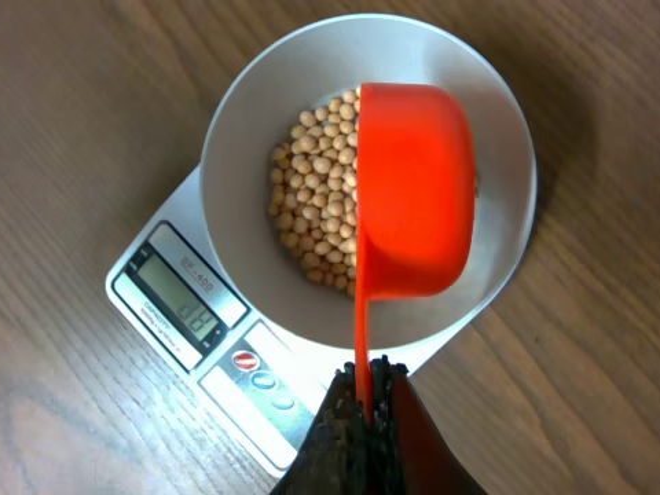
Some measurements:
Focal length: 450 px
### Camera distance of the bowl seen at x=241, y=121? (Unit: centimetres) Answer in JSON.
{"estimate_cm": 17.3}

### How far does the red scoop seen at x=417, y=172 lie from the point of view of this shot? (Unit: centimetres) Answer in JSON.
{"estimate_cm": 10.0}

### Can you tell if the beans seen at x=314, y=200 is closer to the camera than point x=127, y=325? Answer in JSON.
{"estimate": true}

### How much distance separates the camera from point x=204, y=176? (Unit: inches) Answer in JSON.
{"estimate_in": 6.5}

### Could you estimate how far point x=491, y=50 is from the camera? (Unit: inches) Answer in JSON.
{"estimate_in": 8.8}

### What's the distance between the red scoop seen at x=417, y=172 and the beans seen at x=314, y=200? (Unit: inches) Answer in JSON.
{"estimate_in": 3.8}

